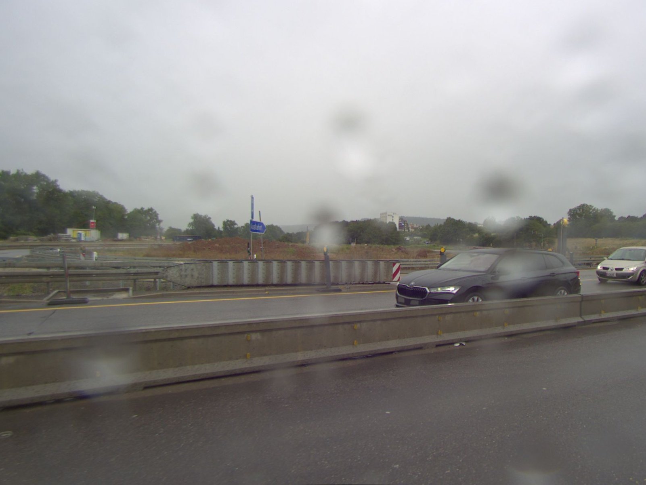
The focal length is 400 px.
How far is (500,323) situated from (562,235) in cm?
1642

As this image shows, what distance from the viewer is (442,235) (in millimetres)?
15029

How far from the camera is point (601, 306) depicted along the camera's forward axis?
8.02m

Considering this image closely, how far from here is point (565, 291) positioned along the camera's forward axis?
7468mm

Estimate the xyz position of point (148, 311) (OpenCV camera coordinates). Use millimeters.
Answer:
(-3595, 1383, 8514)

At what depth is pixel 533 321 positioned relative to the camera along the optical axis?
741cm

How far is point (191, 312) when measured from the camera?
8650 mm

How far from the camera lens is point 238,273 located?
46.1 ft

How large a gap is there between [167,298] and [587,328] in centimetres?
985

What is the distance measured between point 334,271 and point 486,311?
8588 mm

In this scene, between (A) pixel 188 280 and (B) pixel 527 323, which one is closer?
(B) pixel 527 323

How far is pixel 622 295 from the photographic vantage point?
8.49m

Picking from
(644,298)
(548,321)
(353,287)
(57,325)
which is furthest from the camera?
(353,287)

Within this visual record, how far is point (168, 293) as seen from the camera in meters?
11.7

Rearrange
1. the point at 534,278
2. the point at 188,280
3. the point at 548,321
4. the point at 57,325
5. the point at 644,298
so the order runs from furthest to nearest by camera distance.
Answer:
the point at 188,280
the point at 57,325
the point at 644,298
the point at 534,278
the point at 548,321

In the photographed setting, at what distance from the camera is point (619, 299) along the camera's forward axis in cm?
842

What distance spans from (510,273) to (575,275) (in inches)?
108

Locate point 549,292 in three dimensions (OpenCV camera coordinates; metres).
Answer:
(4.27, 0.90, 7.21)

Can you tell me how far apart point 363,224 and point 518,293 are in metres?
9.17

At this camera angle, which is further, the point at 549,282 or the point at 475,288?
the point at 549,282

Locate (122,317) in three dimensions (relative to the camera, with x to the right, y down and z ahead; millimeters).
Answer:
(-3853, 1380, 7957)

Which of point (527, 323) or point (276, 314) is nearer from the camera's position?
point (527, 323)

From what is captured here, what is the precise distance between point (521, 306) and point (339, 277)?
27.7ft
